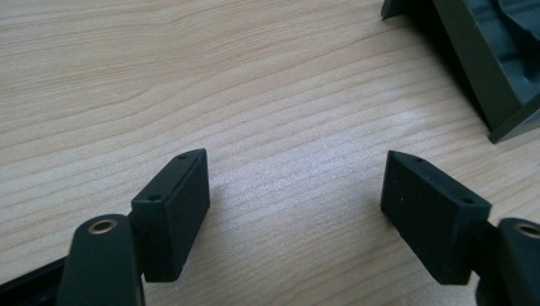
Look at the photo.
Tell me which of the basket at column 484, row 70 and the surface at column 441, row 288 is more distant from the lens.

The basket at column 484, row 70 is further.

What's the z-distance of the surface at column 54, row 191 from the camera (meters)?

Around 0.109 m.

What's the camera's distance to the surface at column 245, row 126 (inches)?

It's about 4.9 in away.

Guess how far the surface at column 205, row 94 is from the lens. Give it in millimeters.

134 mm or so.

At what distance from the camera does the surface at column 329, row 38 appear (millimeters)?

That's 154 mm.

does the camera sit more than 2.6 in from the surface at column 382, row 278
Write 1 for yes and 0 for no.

1

